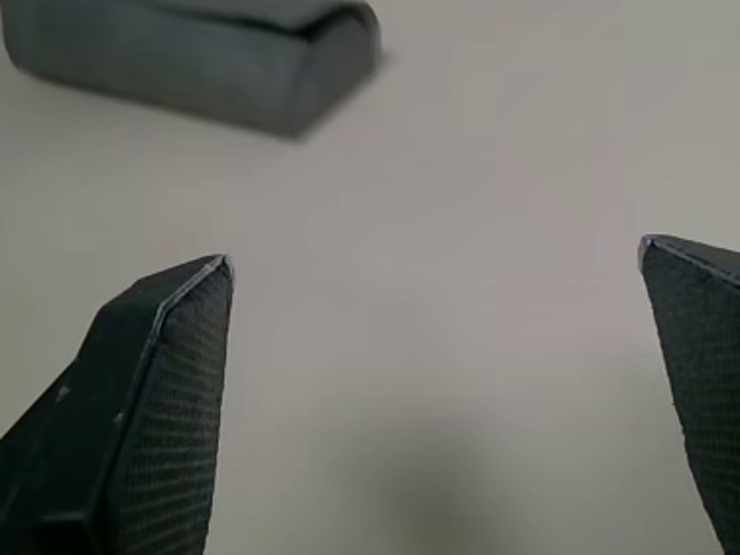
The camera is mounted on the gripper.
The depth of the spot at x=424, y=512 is 140 millimetres.
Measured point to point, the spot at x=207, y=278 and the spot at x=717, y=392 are 57 millimetres apart.
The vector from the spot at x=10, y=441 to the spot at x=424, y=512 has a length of 90 millimetres.
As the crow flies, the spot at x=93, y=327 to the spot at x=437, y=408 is 93 millimetres.
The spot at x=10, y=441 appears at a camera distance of 64 millimetres.
